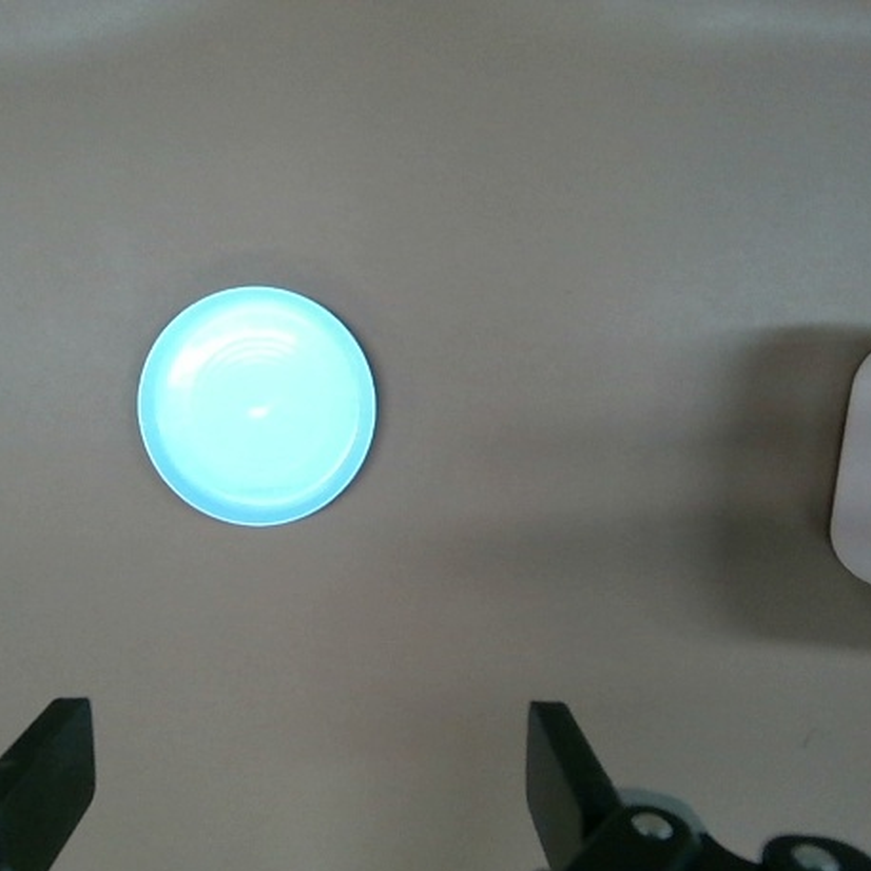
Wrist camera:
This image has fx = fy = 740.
**Check the distance from my fingertips to the light blue plate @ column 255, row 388. (Unit: cm) Number only.**
44.1

